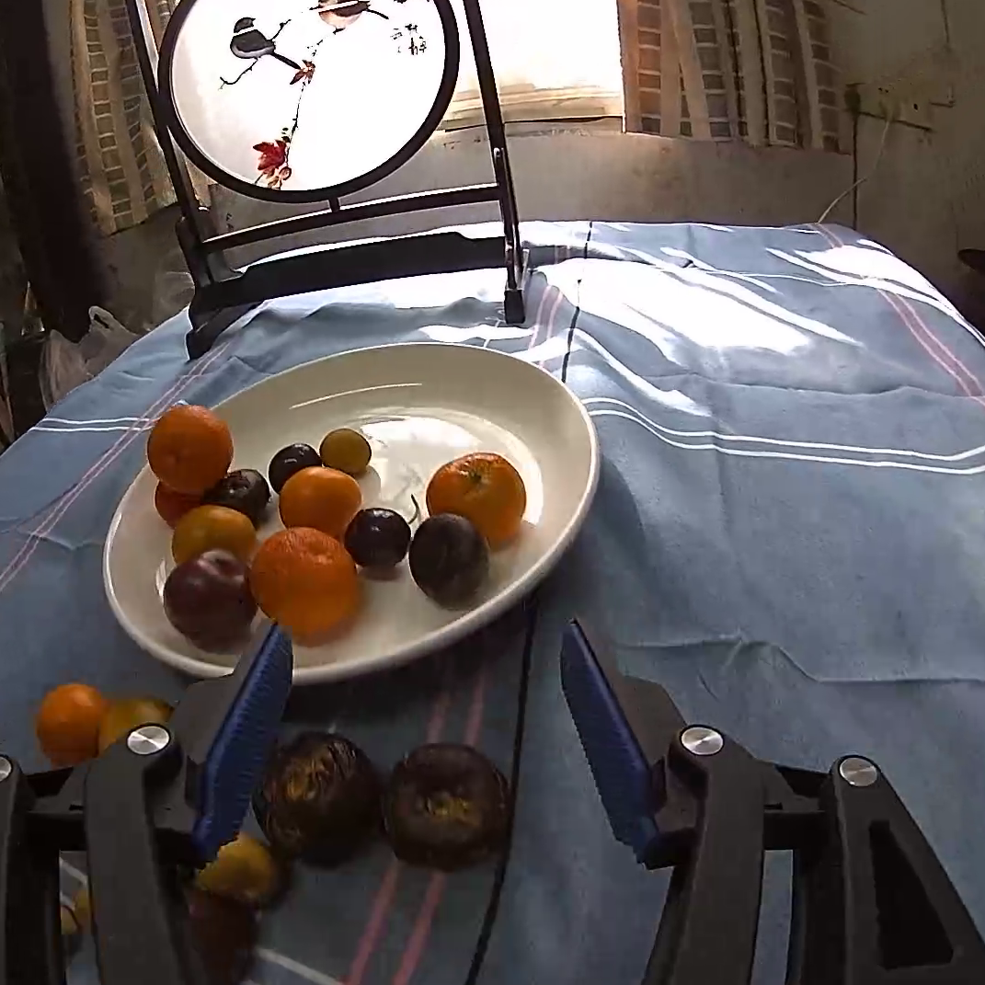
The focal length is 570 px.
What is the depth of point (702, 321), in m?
0.41
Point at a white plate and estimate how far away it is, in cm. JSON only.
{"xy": [427, 406], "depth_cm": 34.9}
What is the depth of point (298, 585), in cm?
21.2
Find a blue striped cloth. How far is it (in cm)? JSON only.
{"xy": [846, 534], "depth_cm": 21.5}
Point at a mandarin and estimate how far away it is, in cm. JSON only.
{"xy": [304, 580], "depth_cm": 21.3}
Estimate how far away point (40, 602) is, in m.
0.29
